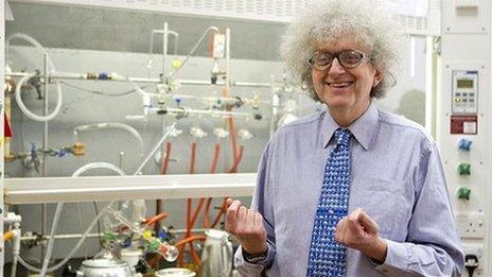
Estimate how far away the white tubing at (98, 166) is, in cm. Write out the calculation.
Endpoints: (71, 174), (125, 173)
Physical size ~ 30.0 cm
Size in pixels = sqrt((125 - 71)**2 + (174 - 173)**2) = 54 px
Focal length ~ 560 px
Distance from the camera = focal length * physical size / size in pixels = 560 * 30.0 / 54 = 311.1 cm
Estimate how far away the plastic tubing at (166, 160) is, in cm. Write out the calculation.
Endpoints: (170, 142), (162, 174)
Physical size ~ 21.9 cm
Size in pixels = sqrt((170 - 162)**2 + (174 - 142)**2) = 33 px
Distance from the camera = focal length * physical size / size in pixels = 560 * 21.9 / 33 = 371.6 cm
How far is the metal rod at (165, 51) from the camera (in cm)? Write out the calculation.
Endpoints: (165, 21), (164, 79)
Physical size ~ 35.6 cm
Size in pixels = sqrt((165 - 164)**2 + (79 - 21)**2) = 58 px
Distance from the camera = focal length * physical size / size in pixels = 560 * 35.6 / 58 = 343.7 cm
